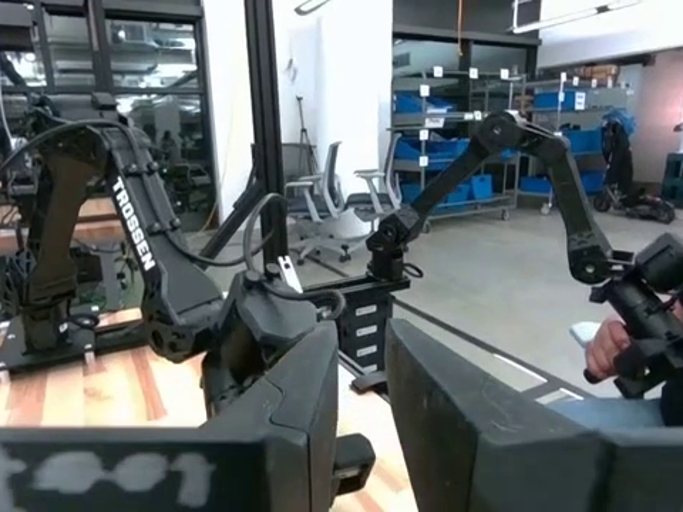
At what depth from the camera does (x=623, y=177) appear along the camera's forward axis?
5083 mm

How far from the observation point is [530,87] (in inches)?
212.41

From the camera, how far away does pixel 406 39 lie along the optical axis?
4.986 metres

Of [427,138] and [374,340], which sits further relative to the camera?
[427,138]

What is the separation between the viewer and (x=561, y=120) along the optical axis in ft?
17.550

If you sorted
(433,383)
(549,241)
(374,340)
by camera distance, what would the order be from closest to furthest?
(433,383), (374,340), (549,241)

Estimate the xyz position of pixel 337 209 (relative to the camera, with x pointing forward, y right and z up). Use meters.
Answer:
(4.237, -0.038, 0.422)

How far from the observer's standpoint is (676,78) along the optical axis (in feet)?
15.718

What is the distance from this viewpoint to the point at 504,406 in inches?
2.57

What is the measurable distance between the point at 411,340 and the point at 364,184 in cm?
429.5

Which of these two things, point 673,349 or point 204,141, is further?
point 204,141

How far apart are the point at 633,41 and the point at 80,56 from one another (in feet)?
17.431

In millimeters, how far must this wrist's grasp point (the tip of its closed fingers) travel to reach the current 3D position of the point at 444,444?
42

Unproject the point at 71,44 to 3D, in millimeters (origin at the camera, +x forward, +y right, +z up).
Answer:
(3650, -2200, 1723)

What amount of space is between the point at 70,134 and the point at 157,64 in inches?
174.59

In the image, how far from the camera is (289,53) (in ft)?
14.164

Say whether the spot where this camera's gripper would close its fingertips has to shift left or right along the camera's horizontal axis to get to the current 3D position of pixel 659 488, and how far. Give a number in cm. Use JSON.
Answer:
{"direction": "right", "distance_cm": 2.0}

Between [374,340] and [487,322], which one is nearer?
[374,340]

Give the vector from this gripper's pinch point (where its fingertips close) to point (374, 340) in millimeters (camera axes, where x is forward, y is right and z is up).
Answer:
(797, 59, -146)

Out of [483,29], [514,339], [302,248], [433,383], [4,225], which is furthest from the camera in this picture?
[483,29]

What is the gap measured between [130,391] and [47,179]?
0.904ft

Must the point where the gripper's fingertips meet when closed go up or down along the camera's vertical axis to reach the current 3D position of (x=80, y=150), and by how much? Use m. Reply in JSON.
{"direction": "up", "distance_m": 0.128}

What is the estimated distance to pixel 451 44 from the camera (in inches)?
204.61

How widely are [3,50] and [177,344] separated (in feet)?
14.300

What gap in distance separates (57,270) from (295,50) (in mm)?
4155

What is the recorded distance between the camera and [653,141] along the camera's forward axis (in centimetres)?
499.2

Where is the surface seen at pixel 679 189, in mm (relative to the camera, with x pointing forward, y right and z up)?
(4867, 3490, 684)
